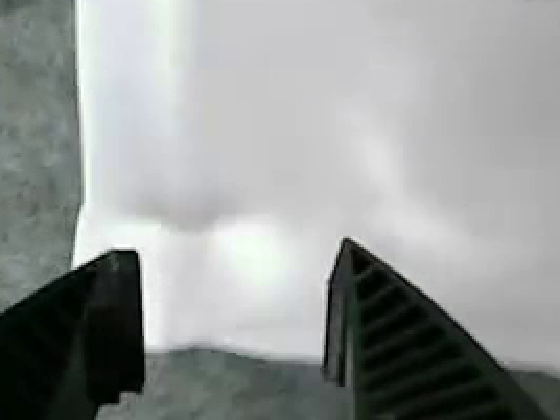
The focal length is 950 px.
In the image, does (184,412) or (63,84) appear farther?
(184,412)

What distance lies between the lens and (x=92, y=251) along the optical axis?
0.527 ft

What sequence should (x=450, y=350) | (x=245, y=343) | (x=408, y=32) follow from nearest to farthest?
(x=450, y=350), (x=408, y=32), (x=245, y=343)

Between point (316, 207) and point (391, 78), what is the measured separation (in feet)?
0.084

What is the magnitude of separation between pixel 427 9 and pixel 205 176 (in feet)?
0.144

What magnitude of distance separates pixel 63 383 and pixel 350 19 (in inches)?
2.73

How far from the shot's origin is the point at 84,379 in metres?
0.113

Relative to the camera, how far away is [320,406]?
18.6 cm

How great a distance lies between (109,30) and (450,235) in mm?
66

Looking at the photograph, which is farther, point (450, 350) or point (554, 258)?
point (554, 258)

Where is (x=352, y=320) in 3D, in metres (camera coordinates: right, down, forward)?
(0.008, 0.013, 0.115)

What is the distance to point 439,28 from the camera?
0.142 metres

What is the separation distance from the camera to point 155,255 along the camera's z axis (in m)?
0.161

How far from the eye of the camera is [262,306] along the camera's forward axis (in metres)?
0.167

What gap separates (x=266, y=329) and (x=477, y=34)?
6.3cm

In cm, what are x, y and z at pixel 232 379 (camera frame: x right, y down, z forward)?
(-0.9, 3.2, 18.2)

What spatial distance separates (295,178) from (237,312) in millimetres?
27

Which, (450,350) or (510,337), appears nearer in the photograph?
(450,350)

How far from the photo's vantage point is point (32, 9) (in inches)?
5.46

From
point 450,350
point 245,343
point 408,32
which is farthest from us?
point 245,343

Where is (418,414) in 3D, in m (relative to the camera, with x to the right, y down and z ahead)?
(0.014, 0.020, 0.099)

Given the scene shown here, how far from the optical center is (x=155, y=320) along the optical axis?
168 mm

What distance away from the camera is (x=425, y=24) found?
5.57 inches
